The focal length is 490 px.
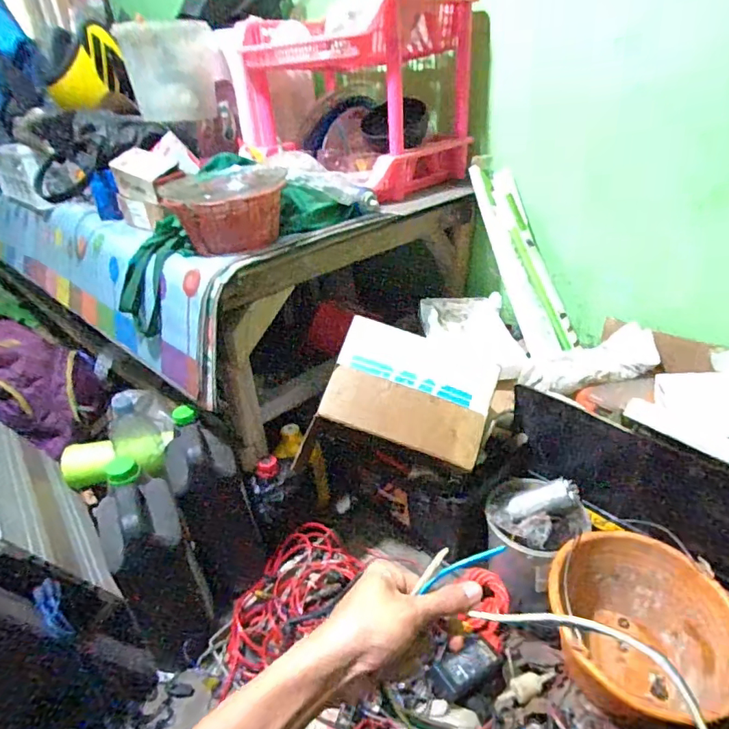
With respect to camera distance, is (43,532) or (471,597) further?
(43,532)

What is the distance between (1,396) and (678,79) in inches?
55.28

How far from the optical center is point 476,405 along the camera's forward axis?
0.799 metres

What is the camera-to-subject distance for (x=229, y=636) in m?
0.804

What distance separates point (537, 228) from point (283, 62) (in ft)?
2.102

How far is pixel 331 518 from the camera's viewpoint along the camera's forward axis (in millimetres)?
1045

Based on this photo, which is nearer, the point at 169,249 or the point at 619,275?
the point at 169,249

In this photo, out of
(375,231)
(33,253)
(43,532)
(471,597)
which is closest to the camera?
(471,597)

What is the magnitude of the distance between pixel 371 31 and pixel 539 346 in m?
0.703

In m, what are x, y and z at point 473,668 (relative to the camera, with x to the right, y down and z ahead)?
(0.162, 0.450, 0.721)

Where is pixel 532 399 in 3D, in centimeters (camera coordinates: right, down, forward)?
(30.2, 6.3, 87.5)

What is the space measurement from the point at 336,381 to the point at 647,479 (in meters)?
0.522

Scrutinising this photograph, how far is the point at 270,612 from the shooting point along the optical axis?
849 mm

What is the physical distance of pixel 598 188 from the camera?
0.924 metres

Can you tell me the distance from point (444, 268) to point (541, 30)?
496 millimetres

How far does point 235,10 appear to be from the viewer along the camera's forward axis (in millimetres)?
1090

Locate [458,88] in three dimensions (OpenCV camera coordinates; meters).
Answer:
(0.204, -0.596, 1.053)

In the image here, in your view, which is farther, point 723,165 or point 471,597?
point 723,165

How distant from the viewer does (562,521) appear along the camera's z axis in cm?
84.1

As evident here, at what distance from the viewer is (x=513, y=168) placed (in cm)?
103.4

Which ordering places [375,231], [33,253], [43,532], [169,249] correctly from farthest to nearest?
[33,253] > [375,231] > [169,249] > [43,532]

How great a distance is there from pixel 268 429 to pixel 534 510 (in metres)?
0.529

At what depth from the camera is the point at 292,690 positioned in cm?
31.4
